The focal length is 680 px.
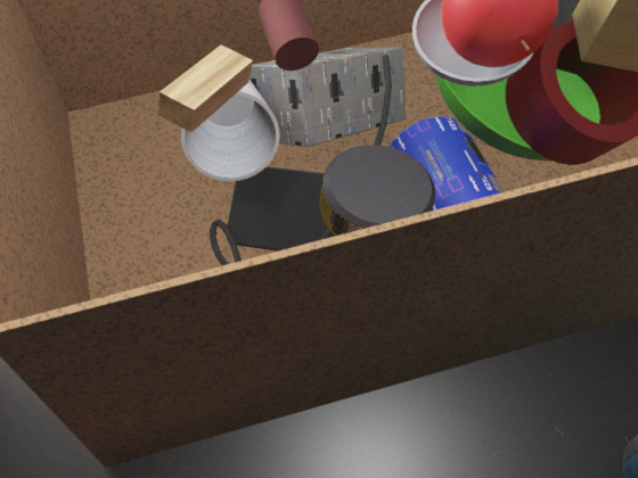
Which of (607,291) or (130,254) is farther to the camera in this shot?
(130,254)

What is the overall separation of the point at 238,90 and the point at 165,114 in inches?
2.65

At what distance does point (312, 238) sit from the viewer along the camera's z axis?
58.3cm

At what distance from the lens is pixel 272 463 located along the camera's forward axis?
51.1cm

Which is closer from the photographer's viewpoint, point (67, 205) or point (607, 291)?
point (607, 291)

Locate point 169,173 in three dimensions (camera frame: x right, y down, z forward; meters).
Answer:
(-0.150, -0.065, 0.674)

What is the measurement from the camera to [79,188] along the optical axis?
0.666 metres

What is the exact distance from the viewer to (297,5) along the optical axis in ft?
1.790

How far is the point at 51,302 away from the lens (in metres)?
0.462

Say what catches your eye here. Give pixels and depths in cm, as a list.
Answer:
- cup (234, 138): 60.2 cm
- box (332, 93): 58.8 cm
- cube (637, 16): 48.1 cm

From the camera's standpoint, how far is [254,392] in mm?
479

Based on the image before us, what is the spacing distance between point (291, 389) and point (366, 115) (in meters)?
0.264

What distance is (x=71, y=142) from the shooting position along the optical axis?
70.0cm

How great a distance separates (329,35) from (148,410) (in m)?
0.471

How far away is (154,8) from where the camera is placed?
0.661m

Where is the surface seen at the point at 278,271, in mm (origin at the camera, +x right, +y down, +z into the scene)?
(-22, 17, 363)

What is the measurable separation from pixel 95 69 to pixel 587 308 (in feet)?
1.704
